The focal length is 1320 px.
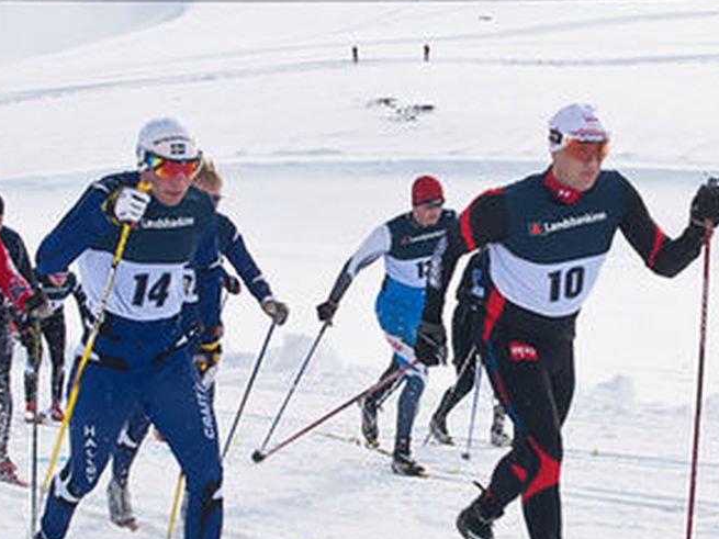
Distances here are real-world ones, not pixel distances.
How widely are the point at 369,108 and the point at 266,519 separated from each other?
35.4m

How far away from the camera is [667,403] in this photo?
1501 cm

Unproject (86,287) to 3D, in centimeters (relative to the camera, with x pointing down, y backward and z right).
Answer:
(10, -763, -158)

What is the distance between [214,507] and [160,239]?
1201 millimetres

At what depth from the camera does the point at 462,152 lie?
3756cm

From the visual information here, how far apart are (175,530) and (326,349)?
32.0 ft

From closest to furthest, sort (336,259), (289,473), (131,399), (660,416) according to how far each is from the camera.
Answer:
1. (131,399)
2. (289,473)
3. (660,416)
4. (336,259)

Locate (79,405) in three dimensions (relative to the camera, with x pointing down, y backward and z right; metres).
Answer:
(0.61, -5.95, -1.26)

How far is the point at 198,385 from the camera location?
19.3 feet

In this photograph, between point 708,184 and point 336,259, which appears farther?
point 336,259

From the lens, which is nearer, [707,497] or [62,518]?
[62,518]

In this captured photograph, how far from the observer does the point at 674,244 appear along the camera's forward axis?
20.2ft

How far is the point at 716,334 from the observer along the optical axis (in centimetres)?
2167

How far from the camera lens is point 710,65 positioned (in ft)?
161

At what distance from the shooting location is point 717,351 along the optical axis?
20.3m

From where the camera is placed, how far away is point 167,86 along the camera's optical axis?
50129 millimetres

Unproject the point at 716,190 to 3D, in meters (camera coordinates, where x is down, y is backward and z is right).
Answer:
(-0.35, -5.87, 1.58)

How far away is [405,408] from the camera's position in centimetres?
992

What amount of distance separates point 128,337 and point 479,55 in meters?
48.2

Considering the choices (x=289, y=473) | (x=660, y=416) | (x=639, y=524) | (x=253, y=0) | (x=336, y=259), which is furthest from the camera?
(x=253, y=0)

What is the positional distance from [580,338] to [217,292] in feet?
48.1

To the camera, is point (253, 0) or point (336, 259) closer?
point (336, 259)

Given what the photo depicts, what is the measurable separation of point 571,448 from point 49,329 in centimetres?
459
